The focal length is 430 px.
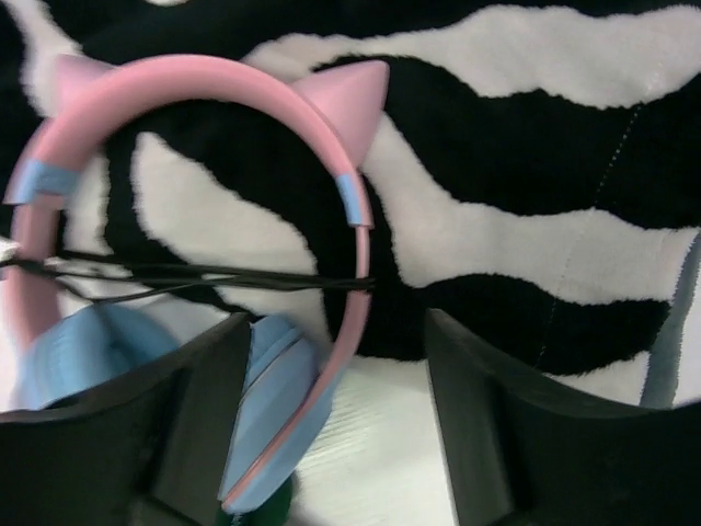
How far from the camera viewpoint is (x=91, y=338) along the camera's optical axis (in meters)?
0.187

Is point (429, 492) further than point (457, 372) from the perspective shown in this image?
Yes

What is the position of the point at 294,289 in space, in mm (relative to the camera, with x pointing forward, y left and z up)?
(211, 29, -12)

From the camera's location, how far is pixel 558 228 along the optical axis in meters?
0.202

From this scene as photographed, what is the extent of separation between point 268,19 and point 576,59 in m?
0.146

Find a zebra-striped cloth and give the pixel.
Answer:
[526, 230]

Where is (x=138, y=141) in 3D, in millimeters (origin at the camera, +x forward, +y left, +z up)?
(223, 111, 64)

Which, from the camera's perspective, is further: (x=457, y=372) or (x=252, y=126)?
(x=252, y=126)

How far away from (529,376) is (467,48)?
17.2cm

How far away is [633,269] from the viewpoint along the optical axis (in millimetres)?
197

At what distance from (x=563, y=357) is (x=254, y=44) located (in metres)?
0.210

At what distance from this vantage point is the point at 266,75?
19.4cm

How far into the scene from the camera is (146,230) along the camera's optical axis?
222 mm

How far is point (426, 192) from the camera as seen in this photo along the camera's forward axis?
0.207 meters

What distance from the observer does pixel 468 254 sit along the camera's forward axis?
205 mm

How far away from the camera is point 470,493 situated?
0.318 feet

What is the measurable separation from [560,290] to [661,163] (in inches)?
2.88
